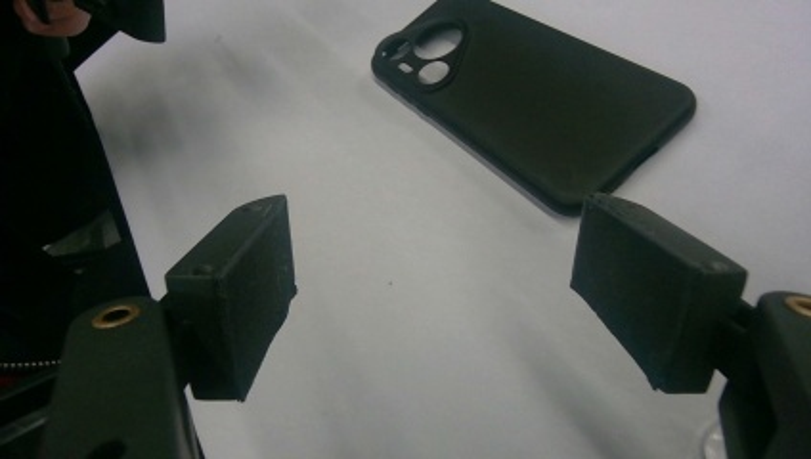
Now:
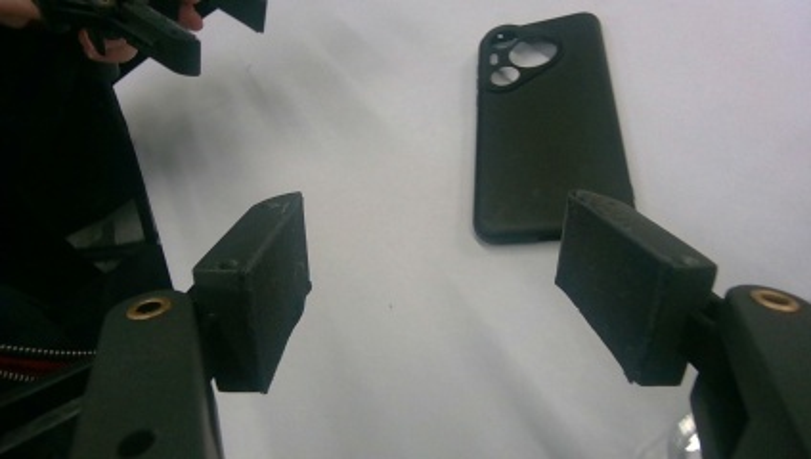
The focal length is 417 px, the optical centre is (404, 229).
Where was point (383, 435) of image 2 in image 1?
[391, 432]
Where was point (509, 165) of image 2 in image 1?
[517, 117]
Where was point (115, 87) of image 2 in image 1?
[76, 72]
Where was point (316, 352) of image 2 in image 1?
[309, 343]
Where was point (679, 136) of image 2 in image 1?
[711, 70]
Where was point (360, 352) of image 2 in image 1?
[359, 339]
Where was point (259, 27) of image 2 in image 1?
out of view
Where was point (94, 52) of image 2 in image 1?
[36, 23]
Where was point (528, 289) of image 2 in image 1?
[549, 255]
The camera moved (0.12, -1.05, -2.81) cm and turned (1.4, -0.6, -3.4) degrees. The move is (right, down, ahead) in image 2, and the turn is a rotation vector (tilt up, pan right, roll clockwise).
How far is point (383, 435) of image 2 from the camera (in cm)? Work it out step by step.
Match in image 1: (391, 432)
Lens distortion: small
With the camera's turn undone = (391, 432) rotated by (-1.4, 0.6, 3.4) degrees = (383, 444)
Parallax in y = 444 - 435 = 9 px, too small to triangulate
Estimated depth ≈ 18.8 cm
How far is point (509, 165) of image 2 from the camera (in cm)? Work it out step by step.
Match in image 1: (517, 117)
Lens distortion: small
With the camera's turn undone = (517, 117) rotated by (-1.4, 0.6, 3.4) degrees = (527, 135)
Parallax in y = 135 - 165 = -30 px
Pixels from centre = 135 - 229 = -94 px
Depth = (focal length · move down - pixels from centre · move ahead) / parallax = (417 · (-1.05) - (-94) · (-2.81)) / (-30) = (-437.85 - 264.14) / (-30) = -701.99 / (-30) = 23.4 cm
